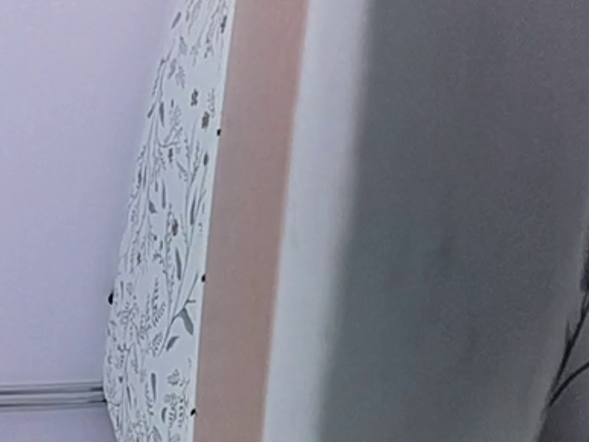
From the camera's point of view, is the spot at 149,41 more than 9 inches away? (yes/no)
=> yes
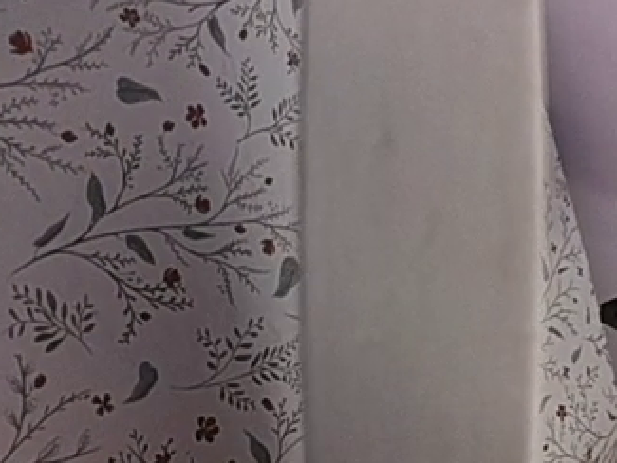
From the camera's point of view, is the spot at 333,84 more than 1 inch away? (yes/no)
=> yes
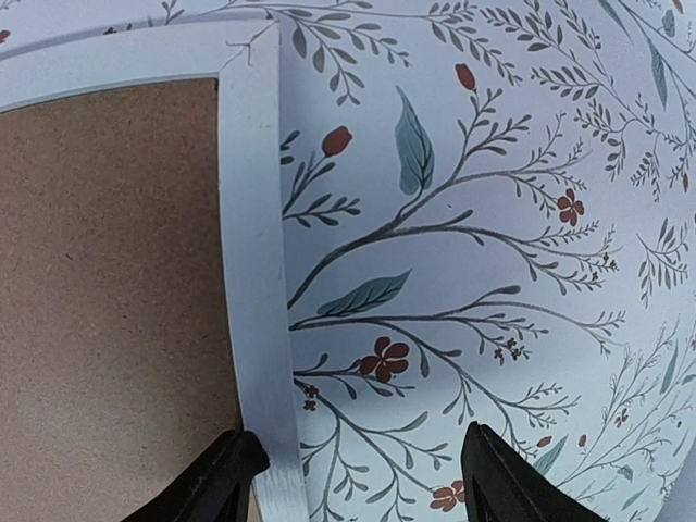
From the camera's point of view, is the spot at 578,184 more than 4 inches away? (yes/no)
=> yes
